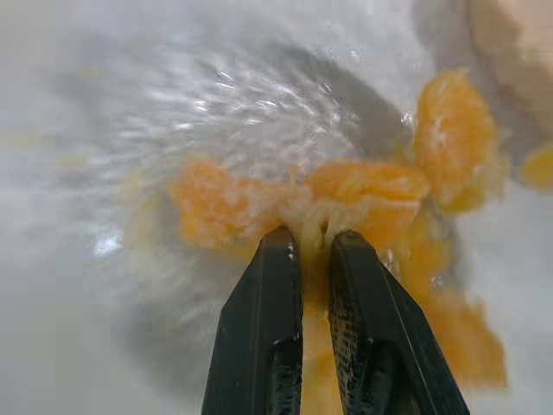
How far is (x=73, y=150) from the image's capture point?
10.9 centimetres

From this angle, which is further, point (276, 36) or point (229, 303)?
point (276, 36)

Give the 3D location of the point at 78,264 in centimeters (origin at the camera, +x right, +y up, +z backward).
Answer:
(-6.5, -1.8, -10.9)

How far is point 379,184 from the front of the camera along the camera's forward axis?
9.9 cm

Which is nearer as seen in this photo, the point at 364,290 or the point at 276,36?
the point at 364,290

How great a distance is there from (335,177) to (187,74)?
0.211ft

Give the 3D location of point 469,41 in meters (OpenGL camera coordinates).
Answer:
(0.078, 0.067, -0.136)

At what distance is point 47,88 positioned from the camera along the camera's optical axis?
0.10 meters

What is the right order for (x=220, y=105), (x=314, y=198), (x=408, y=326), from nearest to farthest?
(x=408, y=326) → (x=314, y=198) → (x=220, y=105)

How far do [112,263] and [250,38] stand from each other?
0.09 meters

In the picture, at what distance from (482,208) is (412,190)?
5.0 centimetres

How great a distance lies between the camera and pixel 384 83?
0.430ft

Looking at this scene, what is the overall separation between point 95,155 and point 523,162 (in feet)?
0.52

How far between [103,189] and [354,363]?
9.4 cm

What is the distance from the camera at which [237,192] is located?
101 millimetres

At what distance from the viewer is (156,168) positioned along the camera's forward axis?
116mm

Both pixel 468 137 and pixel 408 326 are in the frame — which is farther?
pixel 468 137

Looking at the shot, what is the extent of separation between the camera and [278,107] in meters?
0.12

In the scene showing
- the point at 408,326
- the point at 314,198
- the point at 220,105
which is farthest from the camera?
the point at 220,105

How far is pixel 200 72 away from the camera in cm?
11.9

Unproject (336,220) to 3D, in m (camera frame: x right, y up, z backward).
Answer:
(0.016, -0.004, -0.093)

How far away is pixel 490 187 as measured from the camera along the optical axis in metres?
0.12

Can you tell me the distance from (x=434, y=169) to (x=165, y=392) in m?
0.11
